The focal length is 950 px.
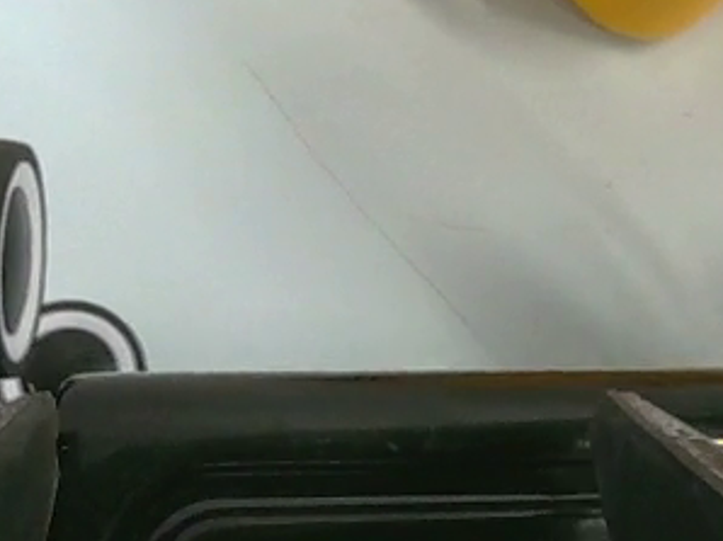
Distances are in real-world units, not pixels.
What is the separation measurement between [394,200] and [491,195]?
0.04 m

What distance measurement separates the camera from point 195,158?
0.39m

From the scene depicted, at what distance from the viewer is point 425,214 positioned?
0.39 metres

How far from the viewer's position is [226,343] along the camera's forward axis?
1.201 ft

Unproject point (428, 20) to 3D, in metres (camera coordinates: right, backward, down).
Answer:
(0.032, -0.417, -0.117)

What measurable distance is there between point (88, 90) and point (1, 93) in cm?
3.6

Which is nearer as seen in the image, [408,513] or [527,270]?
[408,513]

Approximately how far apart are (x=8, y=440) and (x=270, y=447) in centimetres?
5.5

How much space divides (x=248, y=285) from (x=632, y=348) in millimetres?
160

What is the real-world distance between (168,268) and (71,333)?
0.155 ft

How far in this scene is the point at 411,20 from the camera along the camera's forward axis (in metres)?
0.42

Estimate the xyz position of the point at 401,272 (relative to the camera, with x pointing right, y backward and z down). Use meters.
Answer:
(0.018, -0.383, -0.003)

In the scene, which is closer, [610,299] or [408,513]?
[408,513]

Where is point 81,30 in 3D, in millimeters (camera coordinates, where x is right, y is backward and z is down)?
(-120, -398, -107)

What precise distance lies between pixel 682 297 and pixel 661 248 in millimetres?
23

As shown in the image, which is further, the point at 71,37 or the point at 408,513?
the point at 71,37

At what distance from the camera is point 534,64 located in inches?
16.41

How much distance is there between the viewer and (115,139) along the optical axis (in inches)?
15.19

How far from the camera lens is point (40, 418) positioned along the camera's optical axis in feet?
0.46

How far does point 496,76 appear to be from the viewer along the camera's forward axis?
1.355 feet

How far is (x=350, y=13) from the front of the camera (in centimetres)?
41.4
